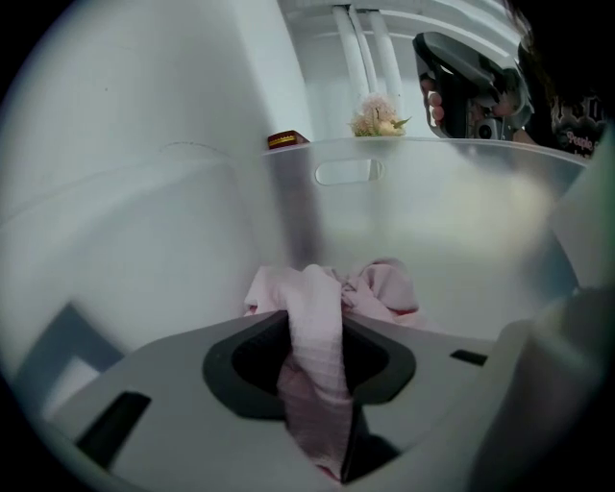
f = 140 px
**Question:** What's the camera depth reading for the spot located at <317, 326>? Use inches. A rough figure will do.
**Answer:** Its depth is about 3 in.

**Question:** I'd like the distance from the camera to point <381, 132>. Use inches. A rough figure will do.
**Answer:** Maybe 9 in.

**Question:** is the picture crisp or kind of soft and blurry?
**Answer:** kind of soft and blurry

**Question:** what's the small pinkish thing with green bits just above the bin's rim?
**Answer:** looks like a flower

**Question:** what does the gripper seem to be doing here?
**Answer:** handling a piece of fabric in a bin

